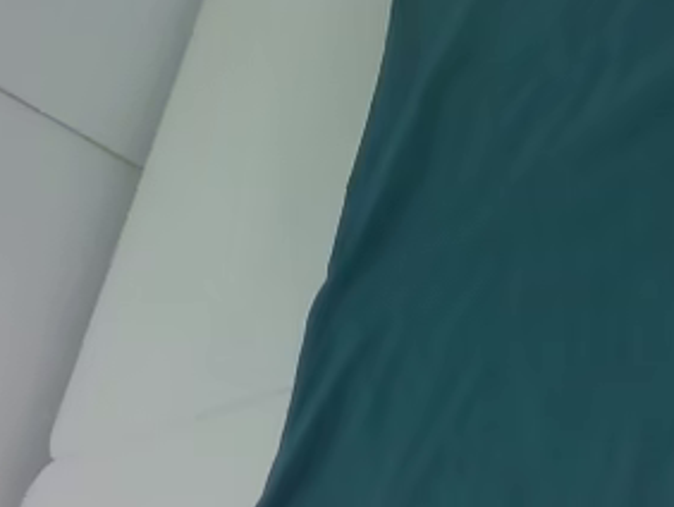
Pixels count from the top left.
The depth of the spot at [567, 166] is 58.9 cm.
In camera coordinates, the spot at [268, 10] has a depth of 96.7 cm.
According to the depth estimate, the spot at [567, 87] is 61.6 cm from the camera.
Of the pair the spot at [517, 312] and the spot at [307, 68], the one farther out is the spot at [307, 68].
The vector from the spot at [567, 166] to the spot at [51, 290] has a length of 48.3 cm.
